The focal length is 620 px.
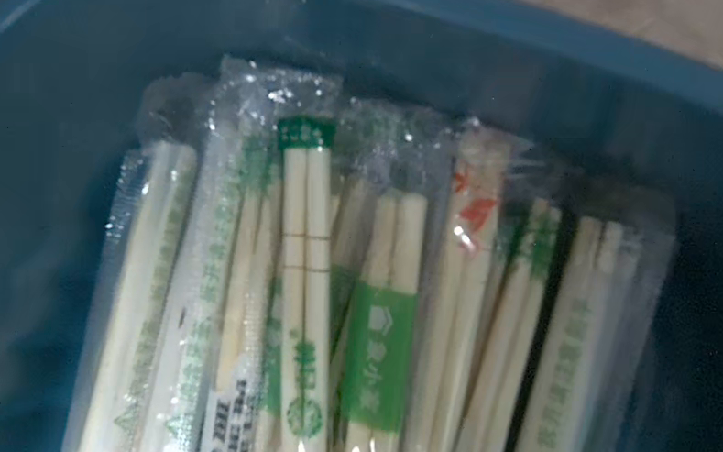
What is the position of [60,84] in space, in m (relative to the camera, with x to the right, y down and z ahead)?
(-0.056, -0.025, 0.114)

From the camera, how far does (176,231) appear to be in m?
0.142

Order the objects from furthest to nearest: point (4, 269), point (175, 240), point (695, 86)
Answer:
point (175, 240)
point (4, 269)
point (695, 86)

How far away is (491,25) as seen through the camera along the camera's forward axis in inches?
3.59

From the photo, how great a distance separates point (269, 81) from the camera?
0.135 metres

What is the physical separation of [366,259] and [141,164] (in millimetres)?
57

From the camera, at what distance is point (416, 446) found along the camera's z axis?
0.138 m

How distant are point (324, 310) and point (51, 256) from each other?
0.200 ft

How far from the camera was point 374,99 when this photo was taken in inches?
5.32

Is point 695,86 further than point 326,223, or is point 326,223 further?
point 326,223

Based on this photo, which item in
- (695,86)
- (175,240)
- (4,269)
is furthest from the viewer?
(175,240)

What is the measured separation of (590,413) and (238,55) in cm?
10.5

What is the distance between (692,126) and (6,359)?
0.138 meters

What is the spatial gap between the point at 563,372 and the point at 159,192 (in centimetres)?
9.8

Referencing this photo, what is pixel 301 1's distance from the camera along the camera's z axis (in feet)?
0.333

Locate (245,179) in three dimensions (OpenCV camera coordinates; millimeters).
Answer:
(-27, -10, 141)

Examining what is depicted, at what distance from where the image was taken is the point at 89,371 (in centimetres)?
14.6

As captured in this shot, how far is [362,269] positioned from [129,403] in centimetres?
6.2

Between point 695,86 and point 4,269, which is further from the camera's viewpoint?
point 4,269

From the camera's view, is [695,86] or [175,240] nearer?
[695,86]

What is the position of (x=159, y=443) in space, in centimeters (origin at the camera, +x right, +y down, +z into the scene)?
(-4.7, 4.7, 14.2)

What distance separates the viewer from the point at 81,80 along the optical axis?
4.60 inches

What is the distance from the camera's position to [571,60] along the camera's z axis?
0.091 metres
